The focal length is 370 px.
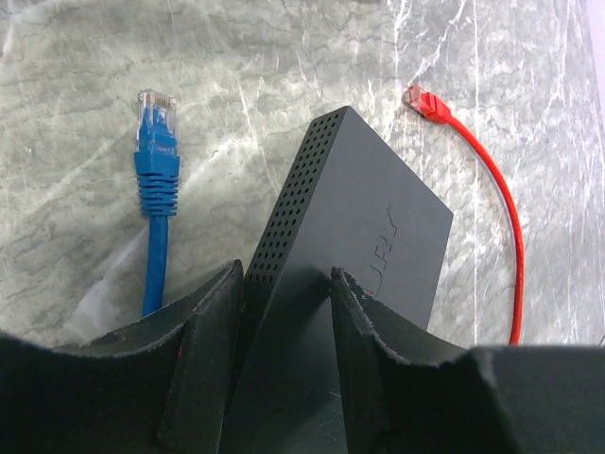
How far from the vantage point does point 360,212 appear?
0.168 m

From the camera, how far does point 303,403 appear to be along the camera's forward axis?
0.470ft

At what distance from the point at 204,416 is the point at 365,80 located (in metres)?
0.189

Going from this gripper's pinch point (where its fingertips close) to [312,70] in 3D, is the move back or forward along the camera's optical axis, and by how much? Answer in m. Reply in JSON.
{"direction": "forward", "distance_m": 0.038}

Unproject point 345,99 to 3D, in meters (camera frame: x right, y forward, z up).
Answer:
(0.024, 0.202, 0.071)

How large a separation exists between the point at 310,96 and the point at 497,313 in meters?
0.236

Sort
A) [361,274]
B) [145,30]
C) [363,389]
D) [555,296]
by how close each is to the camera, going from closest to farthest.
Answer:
1. [363,389]
2. [145,30]
3. [361,274]
4. [555,296]

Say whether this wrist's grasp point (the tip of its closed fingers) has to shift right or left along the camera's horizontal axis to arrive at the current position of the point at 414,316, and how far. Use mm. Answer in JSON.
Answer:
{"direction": "right", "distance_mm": 63}

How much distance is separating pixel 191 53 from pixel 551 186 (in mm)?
403

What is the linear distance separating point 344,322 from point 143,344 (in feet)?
0.183

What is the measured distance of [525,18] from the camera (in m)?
0.378

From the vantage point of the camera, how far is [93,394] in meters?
0.049

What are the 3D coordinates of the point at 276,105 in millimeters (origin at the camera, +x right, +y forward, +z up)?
(-11, 172, 58)

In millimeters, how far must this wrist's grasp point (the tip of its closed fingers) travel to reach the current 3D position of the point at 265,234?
21

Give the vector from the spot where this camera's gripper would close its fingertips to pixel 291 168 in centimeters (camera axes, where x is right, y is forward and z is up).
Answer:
(0.1, 2.4, 4.6)

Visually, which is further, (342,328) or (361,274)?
(361,274)

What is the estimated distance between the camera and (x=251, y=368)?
0.425ft

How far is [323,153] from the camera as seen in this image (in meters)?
0.161

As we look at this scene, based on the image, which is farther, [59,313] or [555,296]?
[555,296]

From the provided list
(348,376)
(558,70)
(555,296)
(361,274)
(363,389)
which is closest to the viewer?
(363,389)

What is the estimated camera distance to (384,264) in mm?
175

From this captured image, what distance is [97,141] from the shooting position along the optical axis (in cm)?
12.4

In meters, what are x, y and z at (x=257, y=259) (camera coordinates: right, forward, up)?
(-0.018, 0.154, -0.013)

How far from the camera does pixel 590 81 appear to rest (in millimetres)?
523

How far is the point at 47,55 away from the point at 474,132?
0.922 feet

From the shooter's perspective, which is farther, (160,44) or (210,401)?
(160,44)

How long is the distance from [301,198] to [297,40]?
85mm
